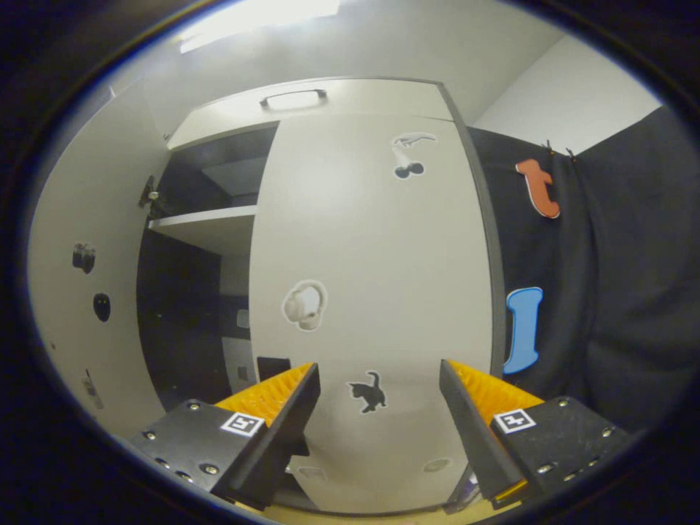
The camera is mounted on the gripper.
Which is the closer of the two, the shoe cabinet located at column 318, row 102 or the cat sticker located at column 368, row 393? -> The cat sticker.
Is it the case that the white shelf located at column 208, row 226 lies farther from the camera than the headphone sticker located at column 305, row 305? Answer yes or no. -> Yes.
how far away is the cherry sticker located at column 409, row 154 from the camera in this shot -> About 246 millimetres.
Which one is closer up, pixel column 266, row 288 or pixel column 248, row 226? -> Pixel column 266, row 288.
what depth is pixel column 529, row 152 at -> About 627 millimetres.
